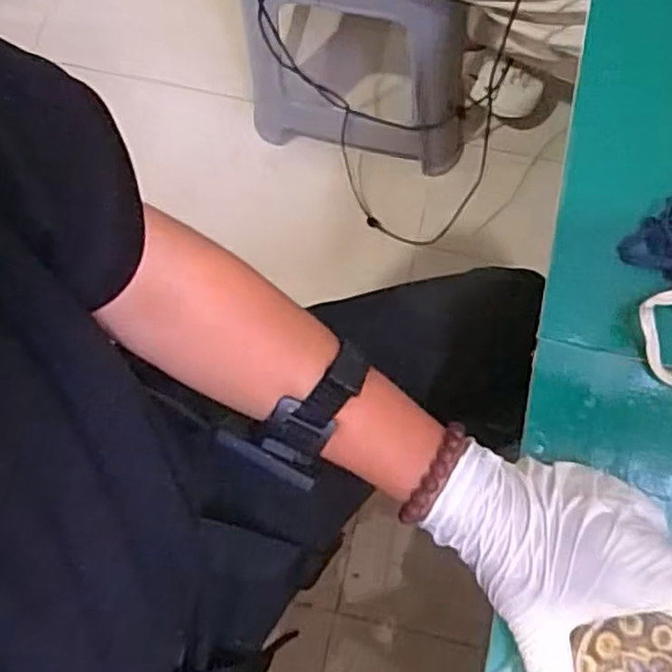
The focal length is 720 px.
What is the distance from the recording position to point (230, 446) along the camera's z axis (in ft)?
1.499

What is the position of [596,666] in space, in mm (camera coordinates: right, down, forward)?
(139, 173, 398)

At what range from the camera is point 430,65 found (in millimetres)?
1113

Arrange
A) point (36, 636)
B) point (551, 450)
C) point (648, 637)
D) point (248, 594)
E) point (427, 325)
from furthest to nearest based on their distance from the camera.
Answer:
point (427, 325) > point (248, 594) > point (551, 450) > point (648, 637) > point (36, 636)

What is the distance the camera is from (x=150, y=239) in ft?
1.263

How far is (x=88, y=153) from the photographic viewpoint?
398mm

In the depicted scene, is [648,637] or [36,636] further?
[648,637]

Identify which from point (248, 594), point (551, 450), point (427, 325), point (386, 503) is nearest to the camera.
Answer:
point (551, 450)

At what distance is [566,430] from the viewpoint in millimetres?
458

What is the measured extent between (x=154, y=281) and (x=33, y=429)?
0.099 metres

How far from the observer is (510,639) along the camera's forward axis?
0.431m

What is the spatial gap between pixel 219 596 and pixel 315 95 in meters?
0.793

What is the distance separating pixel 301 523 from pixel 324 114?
75.8 cm

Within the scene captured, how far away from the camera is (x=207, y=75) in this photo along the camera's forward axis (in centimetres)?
160.8

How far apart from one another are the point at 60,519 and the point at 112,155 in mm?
189

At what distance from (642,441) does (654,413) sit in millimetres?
19

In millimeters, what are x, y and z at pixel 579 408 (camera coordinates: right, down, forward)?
(156, 45, 460)

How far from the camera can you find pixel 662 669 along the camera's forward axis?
394 mm

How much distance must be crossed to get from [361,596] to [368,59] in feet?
3.269

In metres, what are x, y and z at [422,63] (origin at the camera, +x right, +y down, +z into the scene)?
(0.140, -0.443, 1.119)

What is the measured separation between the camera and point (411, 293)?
26.74 inches

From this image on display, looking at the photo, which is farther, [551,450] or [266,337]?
[551,450]

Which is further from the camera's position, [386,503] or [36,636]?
[386,503]
